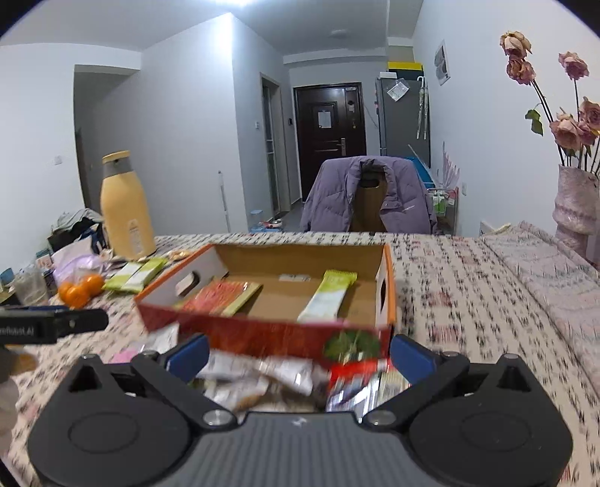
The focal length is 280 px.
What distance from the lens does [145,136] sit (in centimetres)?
276.2

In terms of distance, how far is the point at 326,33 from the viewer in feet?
9.29

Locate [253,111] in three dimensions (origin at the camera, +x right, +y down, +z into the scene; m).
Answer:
(-0.570, -1.906, 2.923)

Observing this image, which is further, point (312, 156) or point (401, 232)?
point (312, 156)

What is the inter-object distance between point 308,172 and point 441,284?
4.63 meters

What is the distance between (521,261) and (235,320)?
58.0 centimetres

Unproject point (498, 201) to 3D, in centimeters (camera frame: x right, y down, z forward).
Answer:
(99.4, -35.1, 111.9)

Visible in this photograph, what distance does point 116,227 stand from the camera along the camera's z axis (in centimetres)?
63.6

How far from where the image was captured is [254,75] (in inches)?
110.01

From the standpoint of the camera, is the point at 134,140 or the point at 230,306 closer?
the point at 230,306

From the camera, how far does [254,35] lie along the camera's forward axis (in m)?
2.60

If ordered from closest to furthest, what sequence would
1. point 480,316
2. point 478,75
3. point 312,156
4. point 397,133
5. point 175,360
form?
1. point 175,360
2. point 480,316
3. point 478,75
4. point 397,133
5. point 312,156

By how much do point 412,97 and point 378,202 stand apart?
2.14m

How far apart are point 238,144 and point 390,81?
70.47 inches

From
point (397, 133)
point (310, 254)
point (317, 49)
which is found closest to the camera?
point (310, 254)

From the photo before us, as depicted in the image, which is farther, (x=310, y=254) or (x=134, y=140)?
(x=134, y=140)

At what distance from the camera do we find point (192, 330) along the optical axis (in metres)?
0.32

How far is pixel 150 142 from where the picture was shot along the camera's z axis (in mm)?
2791

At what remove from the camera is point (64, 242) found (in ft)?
6.01

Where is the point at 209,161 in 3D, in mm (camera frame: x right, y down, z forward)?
(-1000, -1195, 2763)

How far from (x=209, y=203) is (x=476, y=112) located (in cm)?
272.7

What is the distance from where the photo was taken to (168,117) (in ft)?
8.58

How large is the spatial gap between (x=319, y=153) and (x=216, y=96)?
96.68 inches
